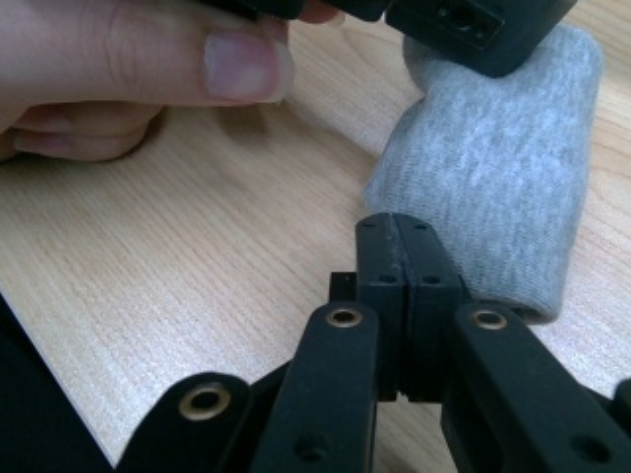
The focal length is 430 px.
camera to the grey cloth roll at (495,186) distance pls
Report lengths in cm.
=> 9.1
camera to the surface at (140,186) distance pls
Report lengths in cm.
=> 13.8
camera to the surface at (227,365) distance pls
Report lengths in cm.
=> 10.7
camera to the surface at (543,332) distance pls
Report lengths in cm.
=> 9.8
